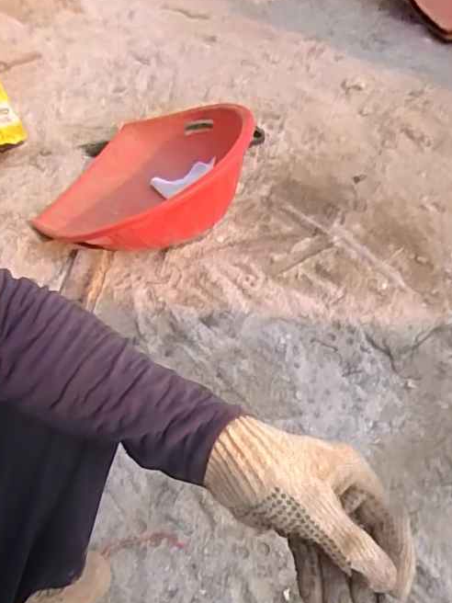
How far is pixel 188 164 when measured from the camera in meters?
1.20

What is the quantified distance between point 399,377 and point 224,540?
420 millimetres

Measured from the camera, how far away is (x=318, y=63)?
65.54 inches

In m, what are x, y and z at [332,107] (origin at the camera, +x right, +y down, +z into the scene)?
(0.262, -0.493, 1.484)

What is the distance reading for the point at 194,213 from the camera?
95.3 centimetres

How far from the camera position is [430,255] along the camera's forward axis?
1.10 m

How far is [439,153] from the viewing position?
1343 millimetres

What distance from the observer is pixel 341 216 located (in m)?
1.16

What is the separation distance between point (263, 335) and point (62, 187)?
661 mm

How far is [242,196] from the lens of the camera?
121.0 centimetres

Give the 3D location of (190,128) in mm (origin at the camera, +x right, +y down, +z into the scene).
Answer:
(-90, -390, 1253)

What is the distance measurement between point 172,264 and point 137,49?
1.02 m

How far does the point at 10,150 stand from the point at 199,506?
3.500ft

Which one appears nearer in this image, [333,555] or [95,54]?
[333,555]

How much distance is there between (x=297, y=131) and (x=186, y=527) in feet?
3.35

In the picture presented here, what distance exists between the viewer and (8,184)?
1268mm

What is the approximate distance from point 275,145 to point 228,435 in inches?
43.73

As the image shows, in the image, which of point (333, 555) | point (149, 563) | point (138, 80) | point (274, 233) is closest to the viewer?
point (333, 555)

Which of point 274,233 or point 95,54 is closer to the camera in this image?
point 274,233

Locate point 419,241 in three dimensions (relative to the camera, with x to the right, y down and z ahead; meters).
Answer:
(0.376, -0.110, 1.125)

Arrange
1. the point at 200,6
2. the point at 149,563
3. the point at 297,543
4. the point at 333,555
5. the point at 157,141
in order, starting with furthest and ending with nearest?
1. the point at 200,6
2. the point at 157,141
3. the point at 149,563
4. the point at 297,543
5. the point at 333,555

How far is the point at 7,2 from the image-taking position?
164.2cm

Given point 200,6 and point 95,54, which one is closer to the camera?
point 95,54
